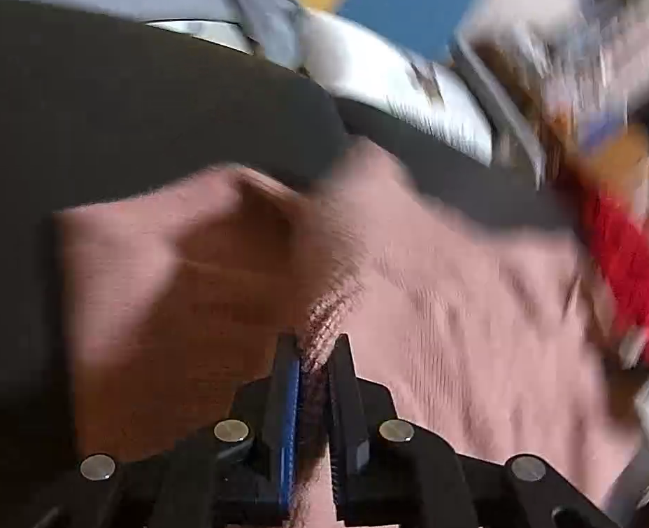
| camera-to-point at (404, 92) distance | 74 cm |
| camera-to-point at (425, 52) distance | 99 cm |
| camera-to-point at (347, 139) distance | 36 cm |
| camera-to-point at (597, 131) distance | 178 cm |
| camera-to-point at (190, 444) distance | 7 cm |
